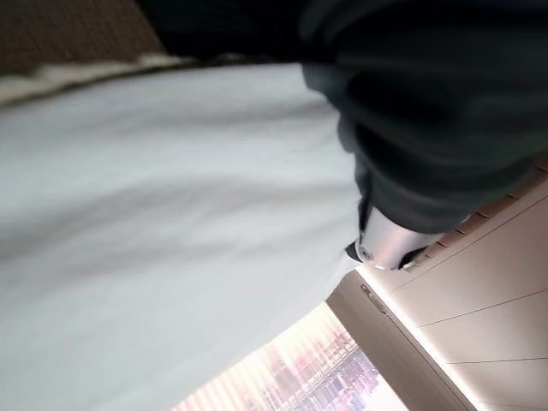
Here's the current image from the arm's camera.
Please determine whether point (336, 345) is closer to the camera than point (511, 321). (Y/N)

N

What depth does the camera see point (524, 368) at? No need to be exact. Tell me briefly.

I'd estimate 112 cm.

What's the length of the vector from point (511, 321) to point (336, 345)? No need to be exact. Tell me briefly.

I get 90 cm.

